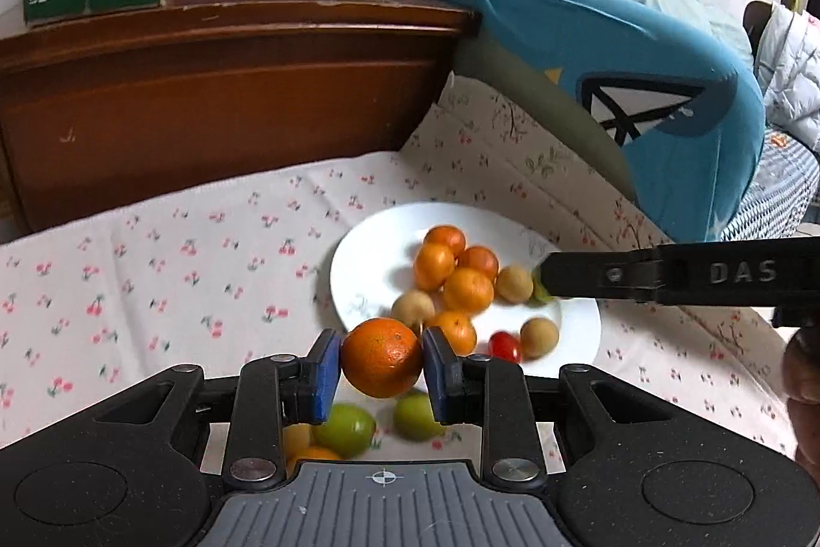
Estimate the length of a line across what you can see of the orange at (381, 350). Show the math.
Actual span ≈ 2.8 cm
Edge pixels: (381, 317), (381, 398)
Span in pixels = 398 - 317 = 81 px
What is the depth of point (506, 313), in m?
0.322
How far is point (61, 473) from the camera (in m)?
0.048
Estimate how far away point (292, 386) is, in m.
0.106
